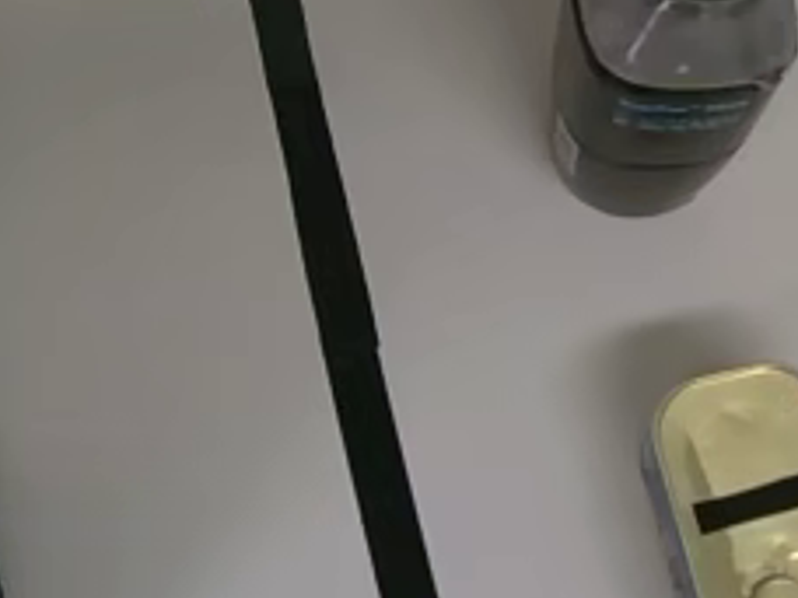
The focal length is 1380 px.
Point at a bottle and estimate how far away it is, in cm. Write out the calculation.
Location: (680, 36)
Opposite edges: (561, 31), (796, 31)
Size in the image = 796 - 561 = 235 px
Real size: about 6.8 cm
Distance from the camera = focal length * real size / size in the image = 1380 * 6.8 / 235 = 39.9 cm
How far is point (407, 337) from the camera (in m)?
0.482
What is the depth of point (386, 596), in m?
0.447
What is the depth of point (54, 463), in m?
0.456
